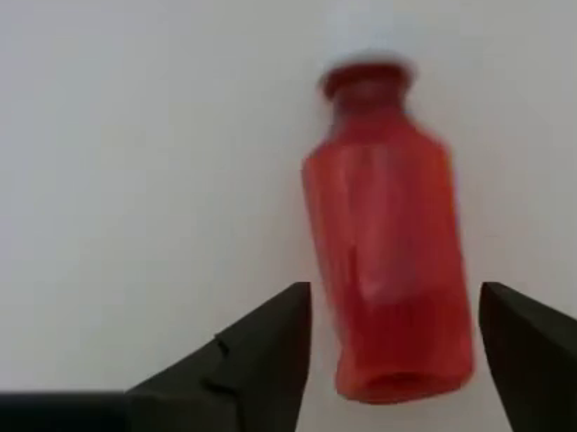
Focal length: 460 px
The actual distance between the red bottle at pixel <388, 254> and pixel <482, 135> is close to 2.9 inches.
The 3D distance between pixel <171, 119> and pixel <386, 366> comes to 4.2 inches.
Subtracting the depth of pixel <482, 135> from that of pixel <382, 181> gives -1.8 inches.
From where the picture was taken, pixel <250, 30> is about 6.2 inches away.
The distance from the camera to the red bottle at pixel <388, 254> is 4.0 inches.
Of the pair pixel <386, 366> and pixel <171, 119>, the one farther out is pixel <171, 119>.
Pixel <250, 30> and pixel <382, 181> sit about 3.4 inches from each other.
